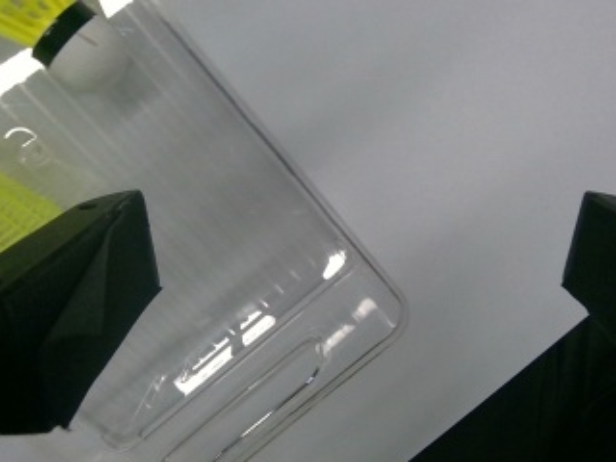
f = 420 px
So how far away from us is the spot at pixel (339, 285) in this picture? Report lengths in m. Depth: 0.205 meters.
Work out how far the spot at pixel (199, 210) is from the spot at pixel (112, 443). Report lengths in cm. Approximately 12.3 centimeters.
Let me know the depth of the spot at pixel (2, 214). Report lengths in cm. Maybe 17.7 centimeters.
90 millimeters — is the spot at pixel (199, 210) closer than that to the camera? Nope
